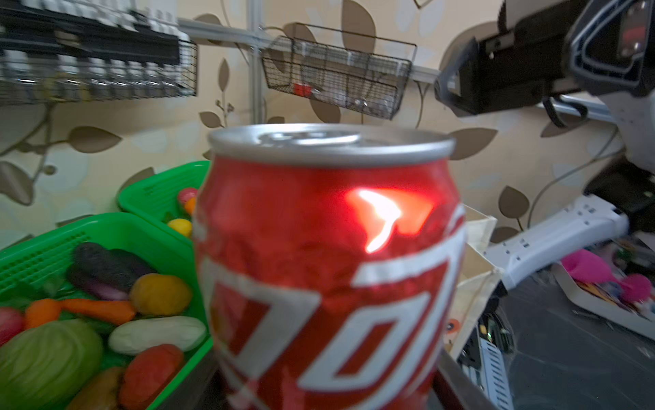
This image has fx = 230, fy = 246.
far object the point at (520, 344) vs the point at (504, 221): point at (504, 221)
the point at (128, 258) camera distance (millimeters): 438
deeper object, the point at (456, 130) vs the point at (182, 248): point at (456, 130)
